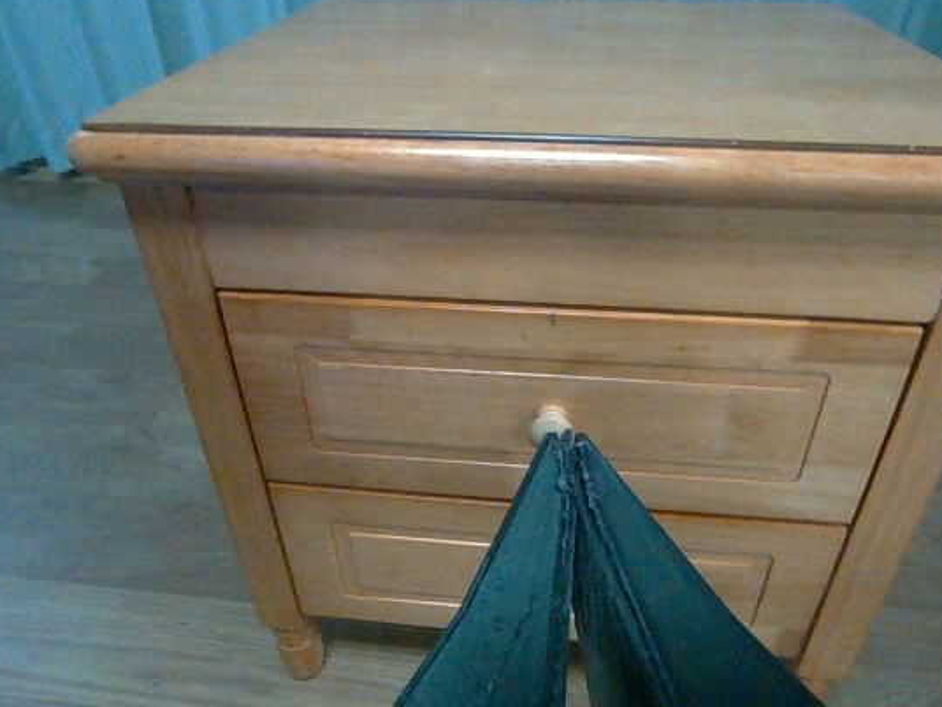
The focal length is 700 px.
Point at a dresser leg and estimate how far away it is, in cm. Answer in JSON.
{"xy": [301, 646], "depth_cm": 58.1}
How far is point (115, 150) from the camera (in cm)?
33.2
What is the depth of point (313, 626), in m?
0.577
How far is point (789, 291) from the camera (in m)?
0.349
